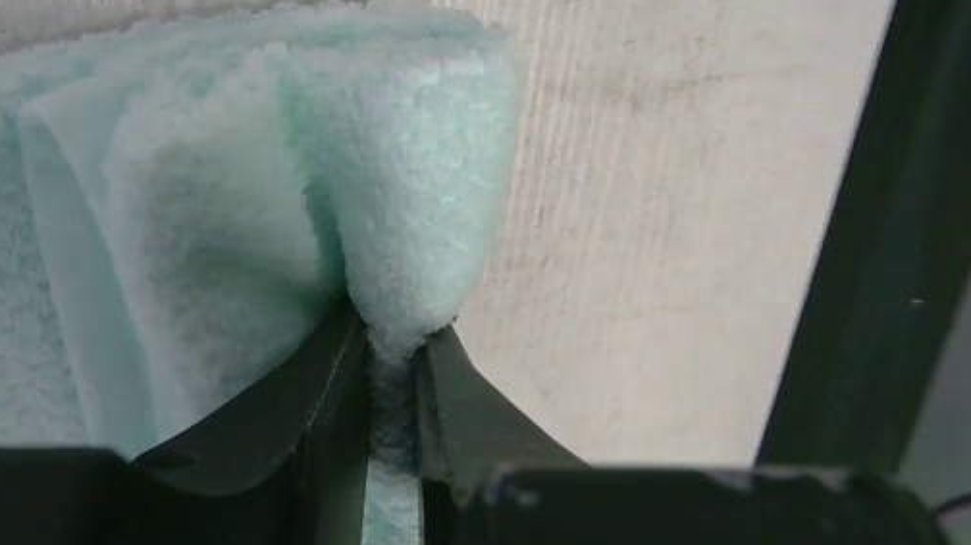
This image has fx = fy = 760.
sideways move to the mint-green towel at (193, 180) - Left by 2.9 centimeters.
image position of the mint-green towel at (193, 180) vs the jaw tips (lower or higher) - Higher.
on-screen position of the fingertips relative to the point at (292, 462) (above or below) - Above.
